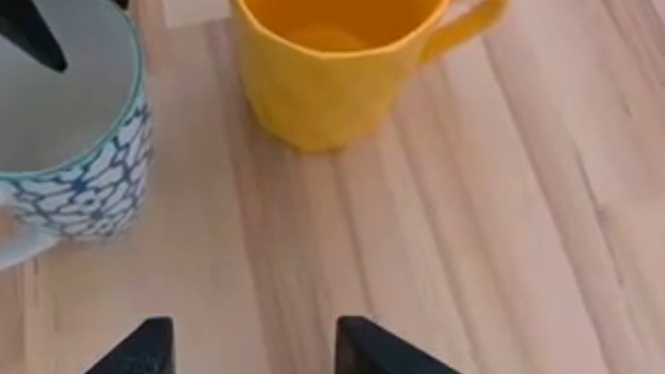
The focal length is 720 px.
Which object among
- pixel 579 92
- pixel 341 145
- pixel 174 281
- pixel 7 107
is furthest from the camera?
pixel 579 92

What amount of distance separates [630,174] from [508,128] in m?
0.060

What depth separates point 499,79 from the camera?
393 mm

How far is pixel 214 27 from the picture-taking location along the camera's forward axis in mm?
389

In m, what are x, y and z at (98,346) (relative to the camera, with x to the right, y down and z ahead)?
(-0.107, 0.073, 0.315)

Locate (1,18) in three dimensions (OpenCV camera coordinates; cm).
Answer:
(-11.1, -5.7, 23.0)

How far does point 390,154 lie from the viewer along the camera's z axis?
0.370 meters

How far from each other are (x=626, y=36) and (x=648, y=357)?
0.547 feet

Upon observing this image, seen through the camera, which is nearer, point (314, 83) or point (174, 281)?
point (314, 83)

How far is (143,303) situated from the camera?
32.5 cm

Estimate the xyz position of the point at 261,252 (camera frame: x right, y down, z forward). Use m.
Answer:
(-0.035, 0.031, 0.342)

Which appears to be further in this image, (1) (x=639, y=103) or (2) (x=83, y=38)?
(1) (x=639, y=103)

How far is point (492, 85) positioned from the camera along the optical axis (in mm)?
391

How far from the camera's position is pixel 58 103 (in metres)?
0.284

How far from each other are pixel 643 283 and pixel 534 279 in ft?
0.158

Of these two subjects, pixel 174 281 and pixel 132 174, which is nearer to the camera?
pixel 132 174

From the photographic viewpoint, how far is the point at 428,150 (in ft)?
1.223

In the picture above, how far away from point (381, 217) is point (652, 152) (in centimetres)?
13.7

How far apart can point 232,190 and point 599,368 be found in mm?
182

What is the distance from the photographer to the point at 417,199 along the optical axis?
1.187 feet

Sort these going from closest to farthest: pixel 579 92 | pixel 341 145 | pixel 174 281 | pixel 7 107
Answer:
pixel 7 107 → pixel 174 281 → pixel 341 145 → pixel 579 92

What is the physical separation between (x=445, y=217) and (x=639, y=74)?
12.9cm

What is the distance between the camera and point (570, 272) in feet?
1.165
